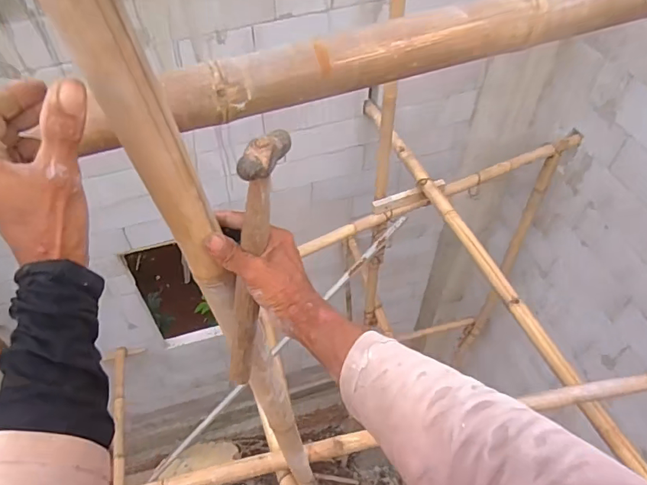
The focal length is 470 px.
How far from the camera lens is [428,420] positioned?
35.0 cm

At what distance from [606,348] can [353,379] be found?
2.571 metres

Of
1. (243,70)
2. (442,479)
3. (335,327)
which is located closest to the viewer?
(442,479)

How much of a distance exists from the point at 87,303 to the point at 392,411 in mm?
250

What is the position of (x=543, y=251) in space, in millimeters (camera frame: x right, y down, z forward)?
(1185, 60, 2724)

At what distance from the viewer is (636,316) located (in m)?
2.304

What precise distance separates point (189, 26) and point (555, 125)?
182.0 cm

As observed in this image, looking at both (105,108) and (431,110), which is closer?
(105,108)

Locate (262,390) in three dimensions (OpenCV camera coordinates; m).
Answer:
(-0.103, 0.247, 0.757)

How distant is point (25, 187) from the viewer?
277mm

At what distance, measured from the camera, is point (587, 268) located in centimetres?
249.9

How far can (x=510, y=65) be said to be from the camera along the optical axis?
245.1 centimetres

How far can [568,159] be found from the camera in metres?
2.407

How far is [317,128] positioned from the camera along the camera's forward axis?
8.423 ft

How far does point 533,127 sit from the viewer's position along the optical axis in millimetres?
2599

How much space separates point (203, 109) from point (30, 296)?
27.7cm

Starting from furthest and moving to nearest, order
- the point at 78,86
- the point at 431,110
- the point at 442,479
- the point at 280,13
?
1. the point at 431,110
2. the point at 280,13
3. the point at 442,479
4. the point at 78,86

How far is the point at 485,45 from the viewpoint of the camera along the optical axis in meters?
0.572

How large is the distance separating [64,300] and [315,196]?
2.629 metres

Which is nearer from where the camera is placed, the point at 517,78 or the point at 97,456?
the point at 97,456

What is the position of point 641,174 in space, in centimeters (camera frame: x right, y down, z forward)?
(127.5, -26.7, 209.5)

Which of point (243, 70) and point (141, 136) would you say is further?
point (243, 70)

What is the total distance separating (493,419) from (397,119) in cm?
264.2
